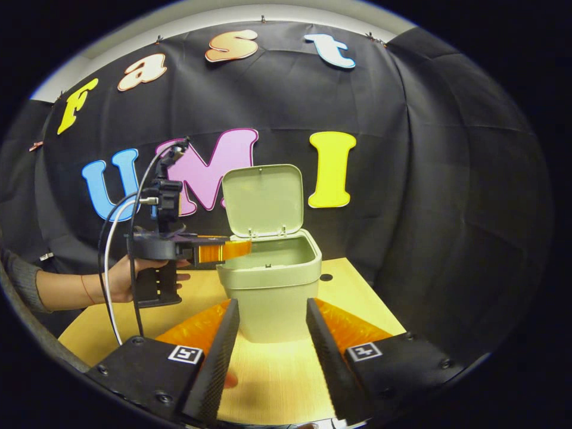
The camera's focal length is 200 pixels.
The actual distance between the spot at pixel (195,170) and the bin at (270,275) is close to 468 millimetres.
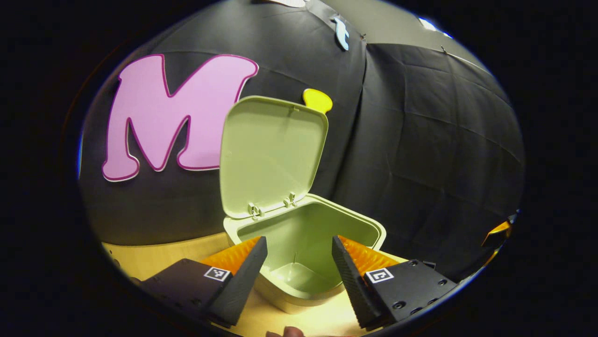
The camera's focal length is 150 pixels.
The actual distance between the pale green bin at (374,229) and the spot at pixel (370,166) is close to 666 millimetres.
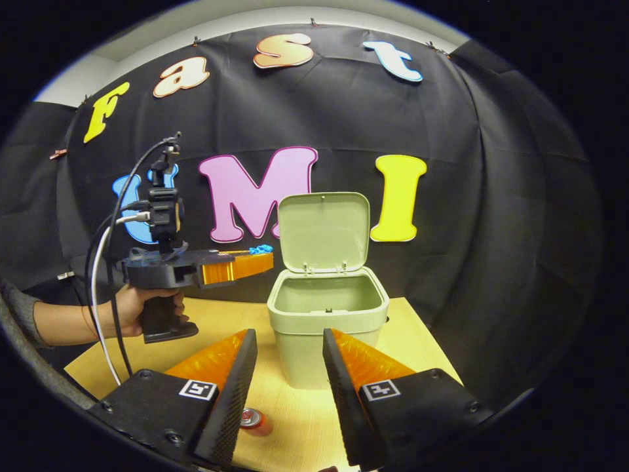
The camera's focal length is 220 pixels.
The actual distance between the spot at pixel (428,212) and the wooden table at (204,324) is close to 871 millimetres.
